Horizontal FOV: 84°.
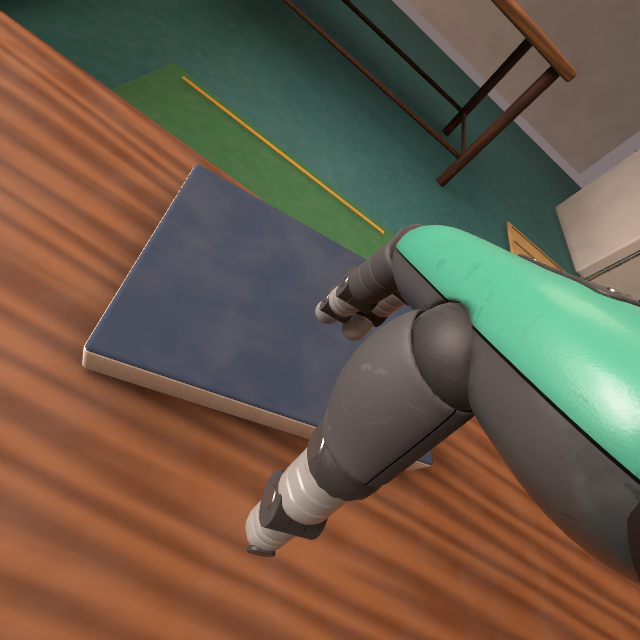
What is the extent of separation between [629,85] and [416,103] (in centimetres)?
405.2

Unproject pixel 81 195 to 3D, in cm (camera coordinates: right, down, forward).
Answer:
(-20.5, -10.7, 30.4)

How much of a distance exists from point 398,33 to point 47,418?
4.522 metres

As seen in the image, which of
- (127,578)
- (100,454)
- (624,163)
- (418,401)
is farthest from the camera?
(624,163)

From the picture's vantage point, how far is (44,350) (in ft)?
0.776

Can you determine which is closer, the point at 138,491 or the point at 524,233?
the point at 138,491

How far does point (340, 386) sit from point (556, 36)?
6426 mm

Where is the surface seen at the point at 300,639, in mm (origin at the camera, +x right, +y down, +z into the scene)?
(-13, 214, 236)

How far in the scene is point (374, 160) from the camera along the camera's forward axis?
6.148 feet

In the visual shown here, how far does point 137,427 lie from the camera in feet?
0.801

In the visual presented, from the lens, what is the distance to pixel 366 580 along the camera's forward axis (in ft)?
0.912

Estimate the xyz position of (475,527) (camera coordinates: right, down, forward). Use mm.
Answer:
(160, 213, 362)

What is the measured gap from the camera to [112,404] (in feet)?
0.796

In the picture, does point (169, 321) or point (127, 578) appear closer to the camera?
point (127, 578)

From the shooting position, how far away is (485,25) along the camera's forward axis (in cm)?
459.2

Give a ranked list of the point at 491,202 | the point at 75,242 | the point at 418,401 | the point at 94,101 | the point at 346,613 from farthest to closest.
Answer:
the point at 491,202, the point at 94,101, the point at 75,242, the point at 346,613, the point at 418,401

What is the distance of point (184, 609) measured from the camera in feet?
0.697

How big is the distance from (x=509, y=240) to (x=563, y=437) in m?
2.649

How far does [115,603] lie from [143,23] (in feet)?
6.037

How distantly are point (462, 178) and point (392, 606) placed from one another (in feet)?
8.852

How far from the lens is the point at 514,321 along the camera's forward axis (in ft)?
0.260

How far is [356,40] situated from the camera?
269.2cm

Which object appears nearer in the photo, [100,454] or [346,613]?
[100,454]
